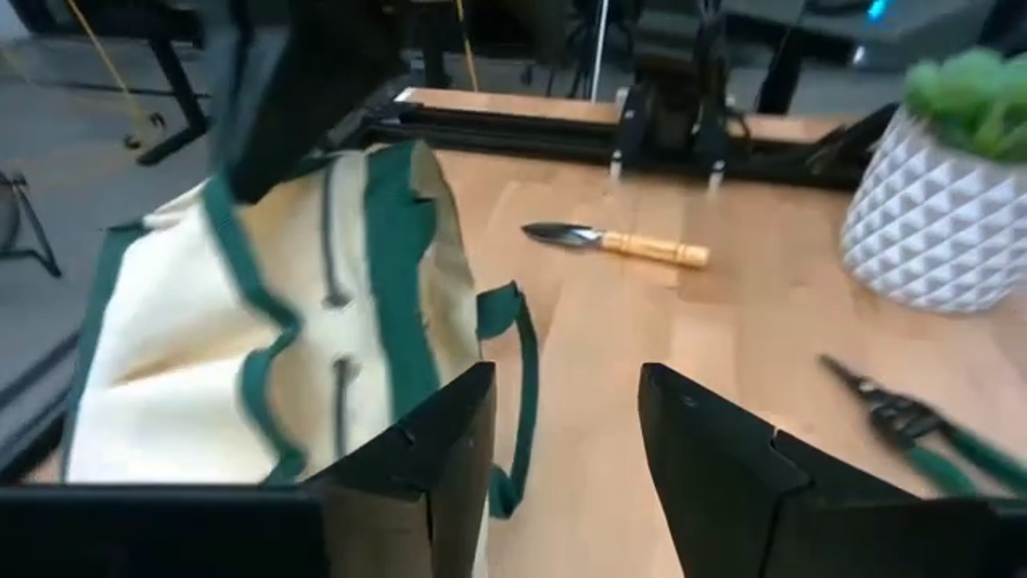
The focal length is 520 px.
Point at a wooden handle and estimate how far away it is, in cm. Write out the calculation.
Position in the image: (690, 256)
Opposite edges: (601, 240), (707, 258)
Span in the image = sqrt((707 - 601)^2 + (258 - 240)^2) = 108 px
Actual span ≈ 9.3 cm
Depth = focal length * actual span / span in the image = 520 * 9.3 / 108 = 44.8 cm
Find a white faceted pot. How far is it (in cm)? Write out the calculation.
Position in the image: (936, 222)
Opposite edges: (907, 304), (975, 157)
Span in the image = sqrt((975 - 907)^2 + (304 - 157)^2) = 162 px
Actual span ≈ 12.1 cm
Depth = focal length * actual span / span in the image = 520 * 12.1 / 162 = 38.8 cm
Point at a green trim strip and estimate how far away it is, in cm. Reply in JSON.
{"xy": [265, 302], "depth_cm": 17.4}
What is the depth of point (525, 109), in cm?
70.8
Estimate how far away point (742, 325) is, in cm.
40.4
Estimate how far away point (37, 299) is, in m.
1.735
